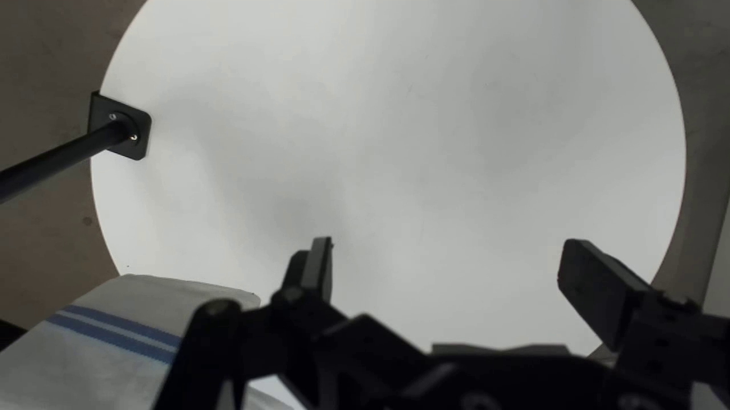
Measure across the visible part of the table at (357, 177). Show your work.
Physical size ≈ 88.1 cm
Edges: (92, 177), (684, 177)
Size in the image = 684 − 92 = 592 px
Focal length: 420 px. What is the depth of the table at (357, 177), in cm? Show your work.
Distance from the camera = focal length × physical size ÷ size in the image = 420 × 88.1 ÷ 592 = 62.5 cm
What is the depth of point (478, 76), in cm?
56.1
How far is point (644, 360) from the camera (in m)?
0.087
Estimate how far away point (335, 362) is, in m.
0.093
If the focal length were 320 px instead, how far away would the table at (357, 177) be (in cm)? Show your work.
Distance from the camera = focal length × physical size ÷ size in the image = 320 × 88.1 ÷ 592 = 47.6 cm
